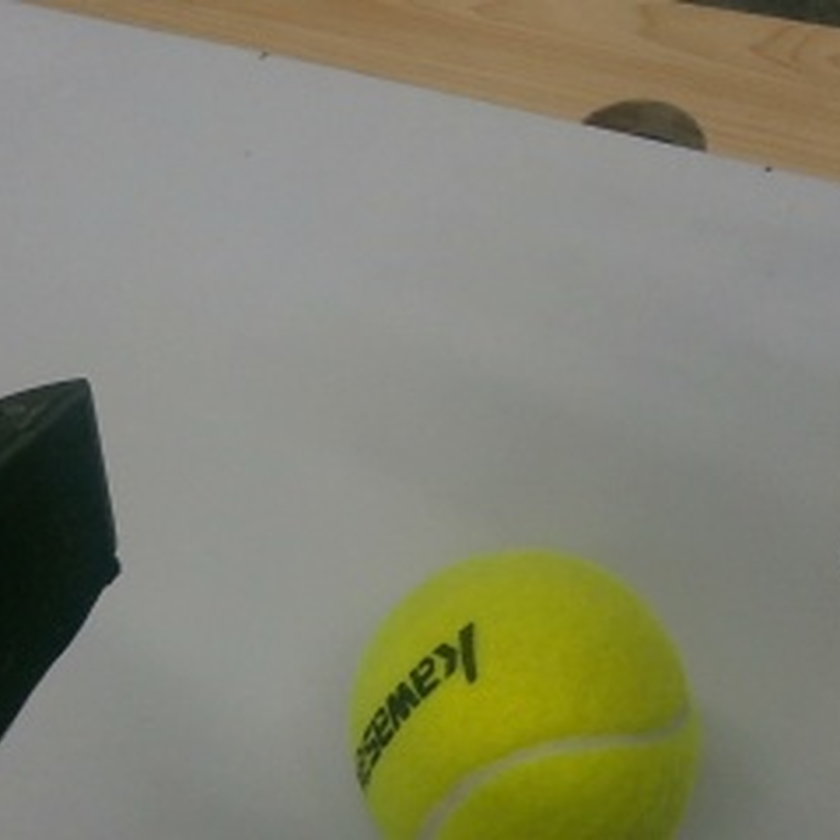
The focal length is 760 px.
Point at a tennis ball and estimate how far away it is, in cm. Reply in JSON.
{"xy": [523, 712], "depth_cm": 12.0}
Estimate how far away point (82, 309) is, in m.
0.264
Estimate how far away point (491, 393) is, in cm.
22.2
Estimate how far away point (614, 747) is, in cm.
12.0
